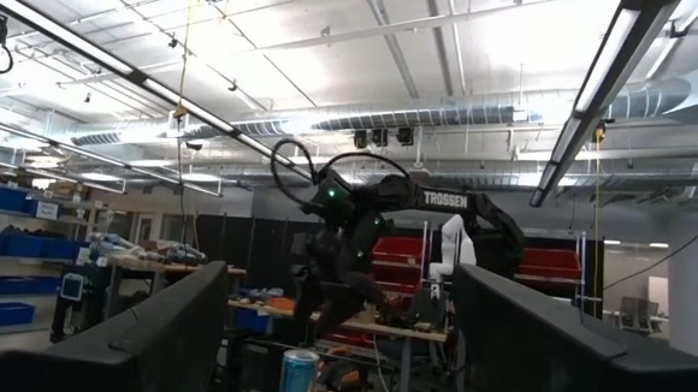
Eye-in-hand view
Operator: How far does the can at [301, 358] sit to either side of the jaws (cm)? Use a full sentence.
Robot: Relative to the jaws, the side-to-side position of the can at [301, 358] is 3.0 cm left.
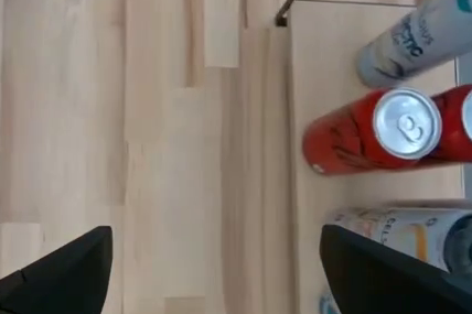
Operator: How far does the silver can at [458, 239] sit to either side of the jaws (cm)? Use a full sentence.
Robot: Relative to the jaws, the side-to-side position of the silver can at [458, 239] is 16.7 cm right.
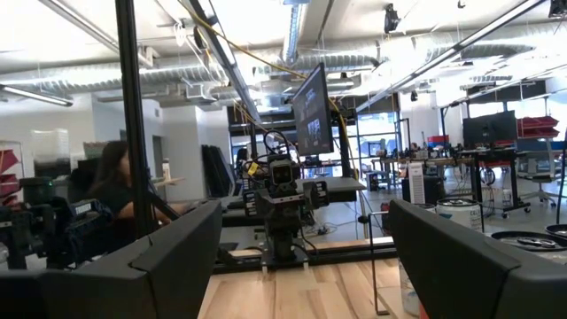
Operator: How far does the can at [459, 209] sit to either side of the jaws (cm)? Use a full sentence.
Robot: Relative to the jaws, the side-to-side position of the can at [459, 209] is 25.0 cm right.
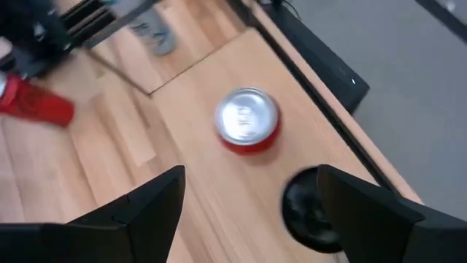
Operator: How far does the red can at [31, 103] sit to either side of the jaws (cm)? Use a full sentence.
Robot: Relative to the jaws, the side-to-side position of the red can at [31, 103] is 33.2 cm left.
